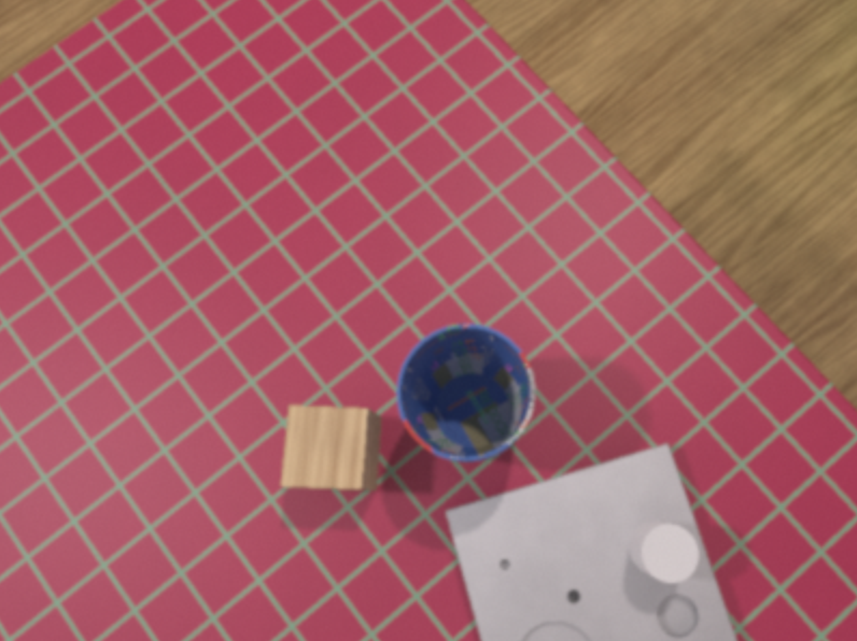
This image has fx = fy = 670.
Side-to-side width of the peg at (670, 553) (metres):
0.023 metres
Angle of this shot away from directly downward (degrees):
16°
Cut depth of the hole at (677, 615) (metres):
0.005 metres
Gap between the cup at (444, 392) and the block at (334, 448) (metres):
0.018 metres
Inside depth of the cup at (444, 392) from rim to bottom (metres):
0.061 metres
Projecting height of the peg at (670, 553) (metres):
0.027 metres
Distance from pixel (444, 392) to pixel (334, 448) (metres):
0.059 metres
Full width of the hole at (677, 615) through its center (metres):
0.018 metres
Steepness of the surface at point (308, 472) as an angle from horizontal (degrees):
0°
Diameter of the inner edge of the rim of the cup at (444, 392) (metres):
0.050 metres
